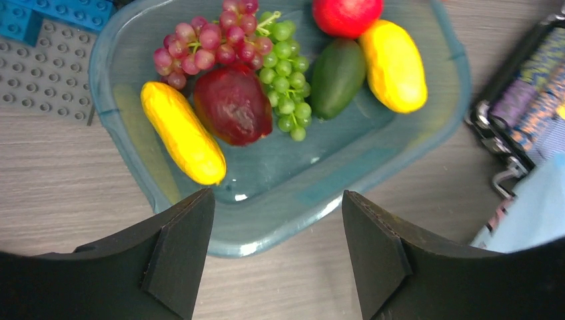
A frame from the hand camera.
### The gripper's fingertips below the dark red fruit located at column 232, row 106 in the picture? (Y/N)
Y.

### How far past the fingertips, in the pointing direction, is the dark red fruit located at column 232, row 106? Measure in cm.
Approx. 13.9cm.

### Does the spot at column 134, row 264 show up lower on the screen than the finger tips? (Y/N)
Y.

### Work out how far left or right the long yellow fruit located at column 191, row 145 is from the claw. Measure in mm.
Left 88mm.

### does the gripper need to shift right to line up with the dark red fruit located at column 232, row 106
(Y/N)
N.

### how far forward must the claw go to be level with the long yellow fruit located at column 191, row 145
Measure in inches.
Approx. 4.6in.

